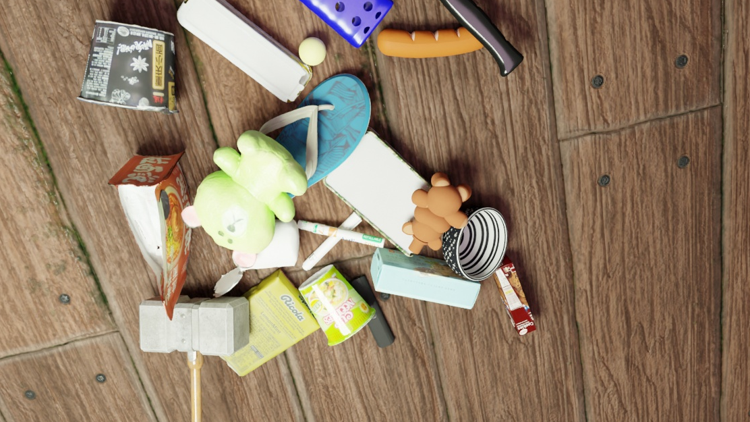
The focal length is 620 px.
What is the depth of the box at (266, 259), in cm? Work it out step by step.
Opposite edges: (214, 288), (298, 253)
Actual span ~ 14.9 cm
Span in pixels = sqrt((298 - 214)**2 + (288 - 253)**2) = 91 px
Depth = focal length * actual span / span in pixels = 620 * 14.9 / 91 = 101.5 cm
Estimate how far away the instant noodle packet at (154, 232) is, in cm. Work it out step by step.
Opposite edges: (111, 177), (172, 315)
Actual span ~ 22.8 cm
Span in pixels = sqrt((172 - 111)**2 + (315 - 177)**2) = 151 px
Depth = focal length * actual span / span in pixels = 620 * 22.8 / 151 = 93.6 cm
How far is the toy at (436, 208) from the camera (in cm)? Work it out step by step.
Opposite edges: (436, 172), (436, 250)
Actual span ~ 12.2 cm
Span in pixels = 250 - 172 = 78 px
Depth = focal length * actual span / span in pixels = 620 * 12.2 / 78 = 97.0 cm
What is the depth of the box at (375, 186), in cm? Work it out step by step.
Opposite edges: (326, 176), (410, 253)
Actual span ~ 18.4 cm
Span in pixels = sqrt((410 - 326)**2 + (253 - 176)**2) = 114 px
Depth = focal length * actual span / span in pixels = 620 * 18.4 / 114 = 100.1 cm
